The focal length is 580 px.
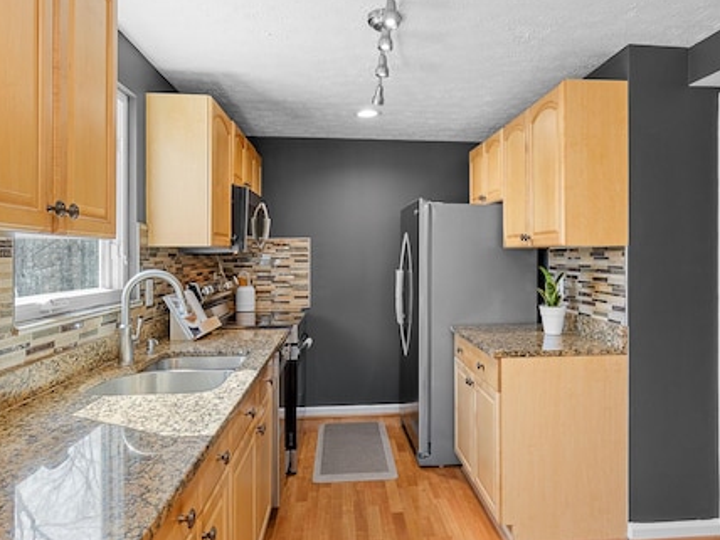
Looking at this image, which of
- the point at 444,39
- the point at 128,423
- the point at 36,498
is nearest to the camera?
the point at 36,498

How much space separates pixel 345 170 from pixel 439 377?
1966 mm

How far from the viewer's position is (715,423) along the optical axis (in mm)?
2656

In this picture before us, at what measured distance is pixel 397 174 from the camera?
15.7ft

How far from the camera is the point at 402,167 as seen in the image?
15.7ft

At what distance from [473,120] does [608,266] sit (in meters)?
1.66

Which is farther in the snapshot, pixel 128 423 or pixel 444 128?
pixel 444 128

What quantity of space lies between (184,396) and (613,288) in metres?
2.05

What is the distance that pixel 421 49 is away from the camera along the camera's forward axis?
2.64 metres

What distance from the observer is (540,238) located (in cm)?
291

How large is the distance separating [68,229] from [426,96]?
252cm

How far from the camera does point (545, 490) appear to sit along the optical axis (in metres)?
2.66

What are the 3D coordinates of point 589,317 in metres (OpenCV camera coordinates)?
(1.26, 0.26, 3.11)

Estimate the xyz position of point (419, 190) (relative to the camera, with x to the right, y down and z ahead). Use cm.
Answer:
(51, -66, 480)

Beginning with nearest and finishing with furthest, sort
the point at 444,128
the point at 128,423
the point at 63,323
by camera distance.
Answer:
the point at 128,423 < the point at 63,323 < the point at 444,128

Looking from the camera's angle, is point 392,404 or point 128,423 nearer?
point 128,423

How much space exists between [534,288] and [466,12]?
1922 millimetres

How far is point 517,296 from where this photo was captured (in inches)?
142

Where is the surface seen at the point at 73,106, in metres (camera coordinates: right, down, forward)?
(-0.68, -0.39, 1.42)

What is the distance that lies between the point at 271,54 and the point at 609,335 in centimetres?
216

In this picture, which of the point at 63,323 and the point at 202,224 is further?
the point at 202,224

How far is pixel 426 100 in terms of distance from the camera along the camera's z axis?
3.55 meters

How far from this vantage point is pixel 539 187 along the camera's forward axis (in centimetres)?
289
